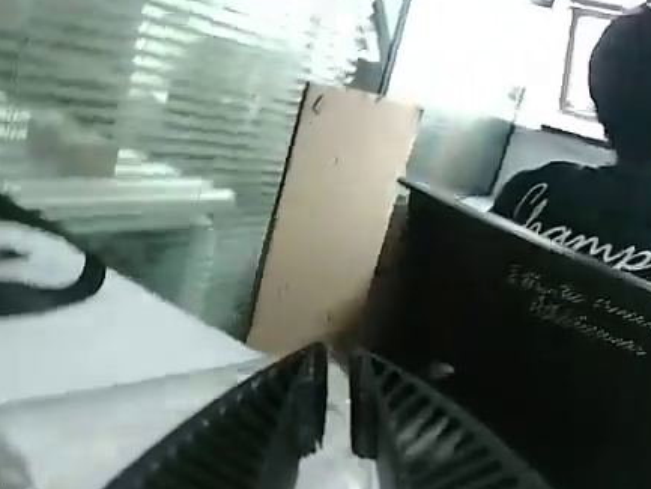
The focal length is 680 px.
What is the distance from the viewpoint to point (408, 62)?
1574 mm

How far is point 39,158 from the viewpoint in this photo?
38.40 inches

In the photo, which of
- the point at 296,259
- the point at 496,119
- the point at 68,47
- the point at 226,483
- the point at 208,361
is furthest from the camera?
the point at 496,119

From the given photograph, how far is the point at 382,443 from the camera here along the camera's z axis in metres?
0.11

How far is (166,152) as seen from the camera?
3.733ft

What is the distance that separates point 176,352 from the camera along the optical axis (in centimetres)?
65.2

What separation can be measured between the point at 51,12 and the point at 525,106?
60.58 inches

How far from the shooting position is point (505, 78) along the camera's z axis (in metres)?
1.99

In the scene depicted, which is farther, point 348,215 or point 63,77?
point 348,215

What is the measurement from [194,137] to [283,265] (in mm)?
298

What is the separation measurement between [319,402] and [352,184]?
4.188 feet

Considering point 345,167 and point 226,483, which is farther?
point 345,167

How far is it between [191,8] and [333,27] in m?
0.35

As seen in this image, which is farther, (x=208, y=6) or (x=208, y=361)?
(x=208, y=6)

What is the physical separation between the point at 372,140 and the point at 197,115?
15.24 inches

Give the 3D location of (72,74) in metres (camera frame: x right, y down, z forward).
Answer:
(-0.351, -0.236, 0.968)

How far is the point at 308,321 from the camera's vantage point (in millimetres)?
1438

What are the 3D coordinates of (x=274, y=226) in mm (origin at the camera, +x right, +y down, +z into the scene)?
(-94, -33, 1253)

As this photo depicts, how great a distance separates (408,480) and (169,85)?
1.08m

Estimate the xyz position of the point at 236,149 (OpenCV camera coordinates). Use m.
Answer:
(-0.162, -0.173, 1.252)

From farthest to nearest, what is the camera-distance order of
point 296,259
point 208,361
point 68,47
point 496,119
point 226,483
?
1. point 496,119
2. point 296,259
3. point 68,47
4. point 208,361
5. point 226,483

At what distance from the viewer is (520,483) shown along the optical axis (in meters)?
0.09

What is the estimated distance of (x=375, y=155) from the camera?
1420 millimetres
